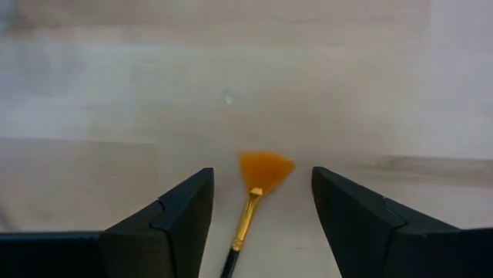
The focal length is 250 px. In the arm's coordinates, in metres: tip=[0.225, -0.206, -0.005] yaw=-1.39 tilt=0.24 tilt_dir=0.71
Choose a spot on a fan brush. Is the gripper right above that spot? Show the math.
Fan brush: at (254, 194)
Where the gripper would land: (269, 175)
Offset right in the image ≈ -0.007 m
Offset up in the image ≈ -0.010 m
Image right, in the arm's axes = (cos(yaw), sin(yaw)) = (cos(-1.39), sin(-1.39)) = (0.180, -0.984)
Image up, in the arm's axes = (-sin(yaw), cos(yaw)) = (0.984, 0.180)
Move = offset right · image right + offset up · image up = -0.007 · (0.180, -0.984) + (-0.010) · (0.984, 0.180) = (-0.011, 0.005) m
New position = tip + move = (0.225, -0.206) + (-0.011, 0.005) = (0.214, -0.201) m
Length of the move = √((-0.011)² + 0.005²) = 0.012 m
Lined up (within 0.02 m)? 0.012 < 0.02, so yes
